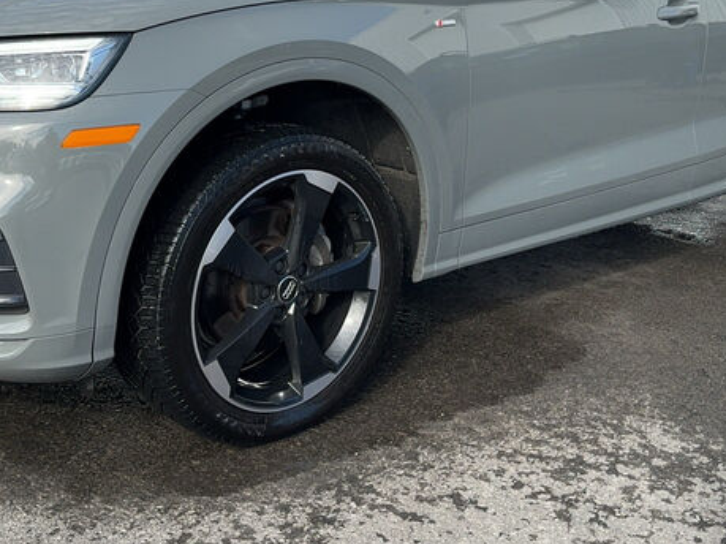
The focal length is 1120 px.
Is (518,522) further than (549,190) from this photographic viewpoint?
No

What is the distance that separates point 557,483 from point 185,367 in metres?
0.90

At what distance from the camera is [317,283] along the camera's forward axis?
8.81 ft

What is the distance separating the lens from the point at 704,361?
11.3 ft

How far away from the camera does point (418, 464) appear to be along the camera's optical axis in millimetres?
2718

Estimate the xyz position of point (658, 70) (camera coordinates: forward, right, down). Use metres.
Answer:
(3.47, 0.92, -0.63)

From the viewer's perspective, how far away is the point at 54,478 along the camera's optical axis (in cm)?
256

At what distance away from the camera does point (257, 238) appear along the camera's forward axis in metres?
2.65

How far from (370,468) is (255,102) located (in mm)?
900

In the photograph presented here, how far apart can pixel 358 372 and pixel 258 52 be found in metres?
0.90

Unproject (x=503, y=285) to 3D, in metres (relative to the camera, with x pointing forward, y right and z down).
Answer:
(4.03, 0.50, 0.04)

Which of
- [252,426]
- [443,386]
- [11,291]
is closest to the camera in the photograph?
[11,291]

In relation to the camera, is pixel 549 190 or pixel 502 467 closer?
pixel 502 467

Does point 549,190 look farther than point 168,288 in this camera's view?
Yes

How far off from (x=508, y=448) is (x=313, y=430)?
48 cm

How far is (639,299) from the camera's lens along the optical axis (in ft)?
13.0

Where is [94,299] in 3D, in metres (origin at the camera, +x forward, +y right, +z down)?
(2.31, -0.56, 0.06)

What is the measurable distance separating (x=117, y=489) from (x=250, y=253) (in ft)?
1.96

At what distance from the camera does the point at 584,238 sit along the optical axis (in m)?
4.68

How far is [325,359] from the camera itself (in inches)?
110

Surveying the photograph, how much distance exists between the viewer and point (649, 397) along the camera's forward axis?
3.16 m

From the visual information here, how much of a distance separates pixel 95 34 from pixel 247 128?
0.47 m

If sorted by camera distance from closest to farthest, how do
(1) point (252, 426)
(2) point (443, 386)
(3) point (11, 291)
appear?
(3) point (11, 291), (1) point (252, 426), (2) point (443, 386)
